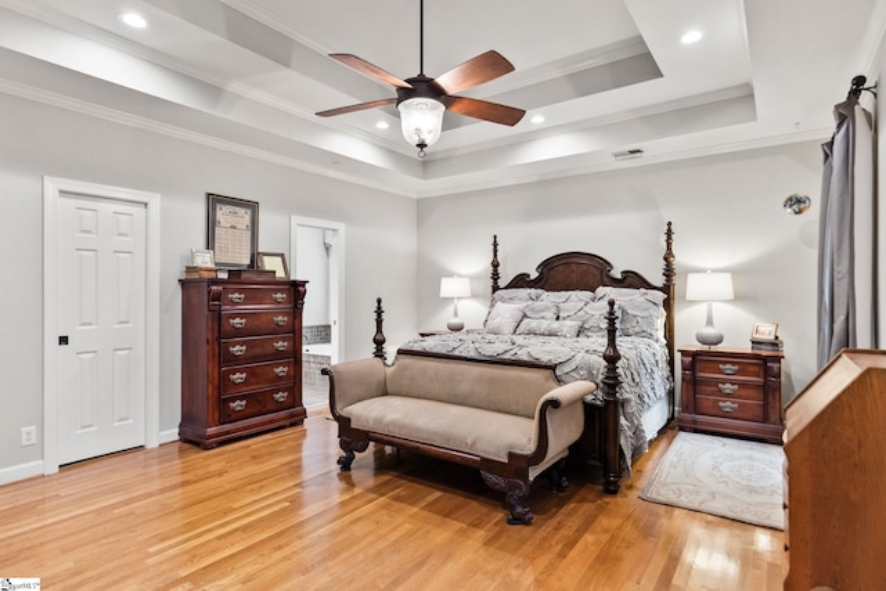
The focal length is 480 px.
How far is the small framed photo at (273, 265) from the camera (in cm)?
471.1
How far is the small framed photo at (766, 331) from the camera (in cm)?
410.9
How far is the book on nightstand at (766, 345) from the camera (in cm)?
402.3
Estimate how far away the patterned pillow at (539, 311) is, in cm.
487.1
